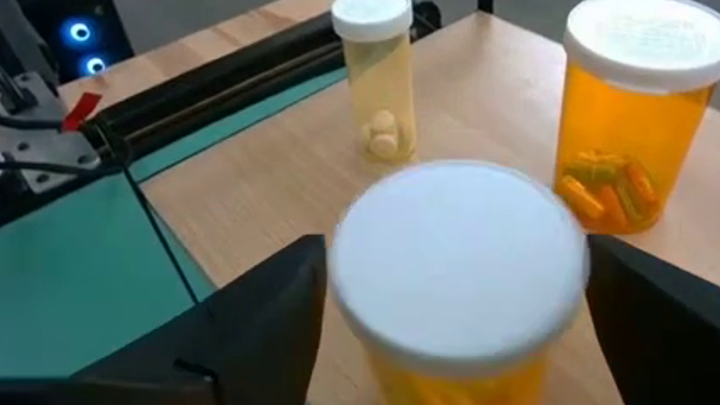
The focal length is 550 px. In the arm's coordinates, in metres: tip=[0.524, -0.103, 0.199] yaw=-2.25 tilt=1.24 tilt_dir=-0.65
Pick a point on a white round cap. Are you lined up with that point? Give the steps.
White round cap: pixel (459, 313)
Going straight down, the gripper lands at: (468, 265)
Gap right in the picture: about -0.003 m
Gap up in the picture: about -0.020 m
Picture right, in the arm's axes = (cos(yaw), sin(yaw)) = (cos(-2.25), sin(-2.25)) = (-0.628, -0.778)
Picture up, in the arm's axes = (-sin(yaw), cos(yaw)) = (0.778, -0.628)
Move = gap right * picture right + gap up * picture up = -0.003 * (-0.628, -0.778) + (-0.020) * (0.778, -0.628) = (-0.014, 0.015) m
New position = tip + move = (0.524, -0.103) + (-0.014, 0.015) = (0.510, -0.088) m
Length of the move = sqrt((-0.014)^2 + 0.015^2) = 0.021 m
Lined up (within 0.02 m)? 0.021 >= 0.02, so no
